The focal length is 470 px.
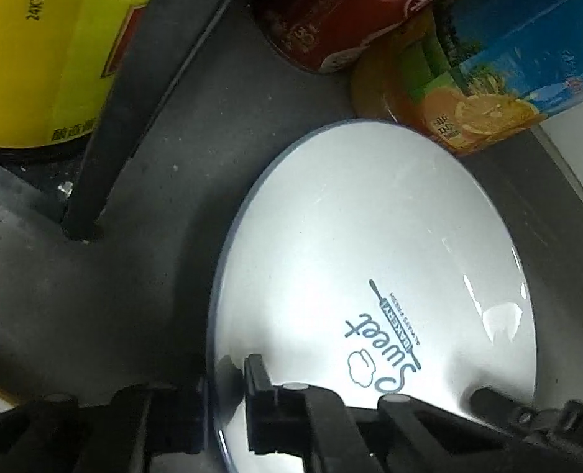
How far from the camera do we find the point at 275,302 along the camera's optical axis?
6.81 inches

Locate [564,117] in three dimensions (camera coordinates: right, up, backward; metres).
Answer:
(0.191, 0.082, -0.271)

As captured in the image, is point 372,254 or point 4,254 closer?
point 4,254

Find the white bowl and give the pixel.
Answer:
(370, 276)

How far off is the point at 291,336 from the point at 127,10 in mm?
132

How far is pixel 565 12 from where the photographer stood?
0.137m

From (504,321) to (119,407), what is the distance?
211 mm

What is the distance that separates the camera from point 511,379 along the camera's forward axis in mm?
222

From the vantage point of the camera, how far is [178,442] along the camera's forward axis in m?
0.099

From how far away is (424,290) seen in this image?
0.734 ft

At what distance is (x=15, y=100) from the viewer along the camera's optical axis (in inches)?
3.62

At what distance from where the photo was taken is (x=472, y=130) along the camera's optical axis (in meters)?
0.202

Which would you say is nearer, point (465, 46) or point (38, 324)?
point (38, 324)

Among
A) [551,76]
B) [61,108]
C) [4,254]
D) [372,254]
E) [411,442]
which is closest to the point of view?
[411,442]

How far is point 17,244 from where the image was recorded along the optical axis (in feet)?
0.434

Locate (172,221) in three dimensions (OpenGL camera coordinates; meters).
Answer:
(-0.044, 0.006, -0.167)

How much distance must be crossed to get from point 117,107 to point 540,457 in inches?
3.87

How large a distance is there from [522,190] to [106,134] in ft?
1.051
